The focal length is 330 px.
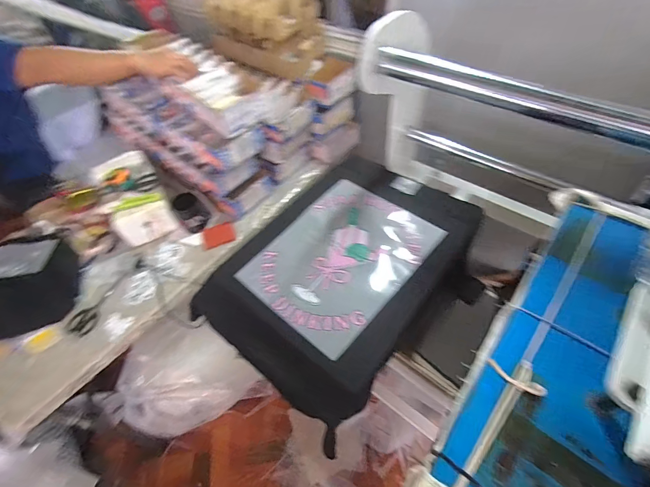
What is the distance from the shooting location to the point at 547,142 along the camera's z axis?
32.90 inches

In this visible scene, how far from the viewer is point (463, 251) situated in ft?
2.695

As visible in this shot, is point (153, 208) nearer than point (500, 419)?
No

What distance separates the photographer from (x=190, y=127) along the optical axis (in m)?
0.915

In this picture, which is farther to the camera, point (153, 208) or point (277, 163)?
point (277, 163)

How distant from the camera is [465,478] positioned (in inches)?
14.79

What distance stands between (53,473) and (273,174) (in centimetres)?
101.2

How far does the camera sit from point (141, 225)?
0.931m

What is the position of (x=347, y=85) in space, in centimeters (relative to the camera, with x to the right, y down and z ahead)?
(7.0, -49.2, 101.4)

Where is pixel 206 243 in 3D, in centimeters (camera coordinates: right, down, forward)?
(-34.1, -0.1, 93.5)

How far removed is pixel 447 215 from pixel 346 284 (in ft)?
1.117

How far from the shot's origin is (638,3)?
25.82 inches

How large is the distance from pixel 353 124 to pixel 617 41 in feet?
2.252

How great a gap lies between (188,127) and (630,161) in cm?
108.3

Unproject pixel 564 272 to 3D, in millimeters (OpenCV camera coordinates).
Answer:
(385, 47, 523)

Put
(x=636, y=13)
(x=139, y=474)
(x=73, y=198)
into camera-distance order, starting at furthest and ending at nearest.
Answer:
(x=139, y=474) → (x=73, y=198) → (x=636, y=13)

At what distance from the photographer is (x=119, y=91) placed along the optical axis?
106.0cm

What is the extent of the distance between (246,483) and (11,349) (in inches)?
34.73

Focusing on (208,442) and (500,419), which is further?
(208,442)

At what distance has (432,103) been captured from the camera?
36.49 inches

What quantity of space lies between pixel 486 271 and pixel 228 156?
28.84 inches

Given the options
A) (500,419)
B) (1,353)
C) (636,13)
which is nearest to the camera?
(500,419)

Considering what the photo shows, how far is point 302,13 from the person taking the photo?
979 millimetres
